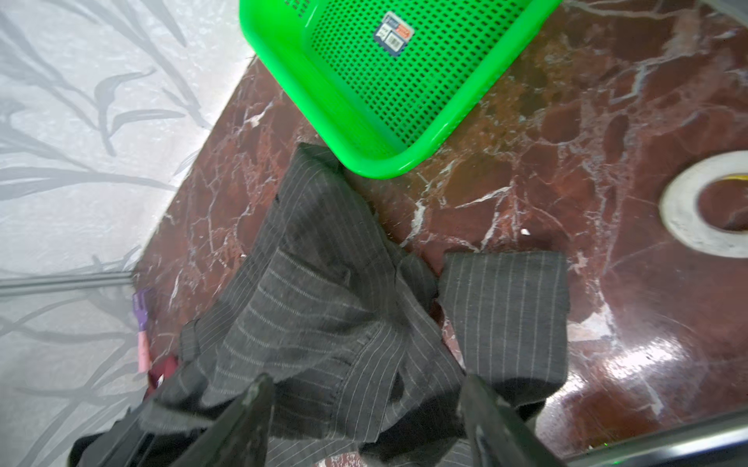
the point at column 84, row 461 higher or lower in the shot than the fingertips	lower
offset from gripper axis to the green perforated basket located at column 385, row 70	3.3 cm to the right / 11.4 cm up
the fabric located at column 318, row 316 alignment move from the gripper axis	2.8 cm to the left / 3.4 cm down
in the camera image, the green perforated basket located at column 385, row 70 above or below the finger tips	above
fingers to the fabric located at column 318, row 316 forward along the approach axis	6.9 cm
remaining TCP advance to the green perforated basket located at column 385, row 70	34.2 cm
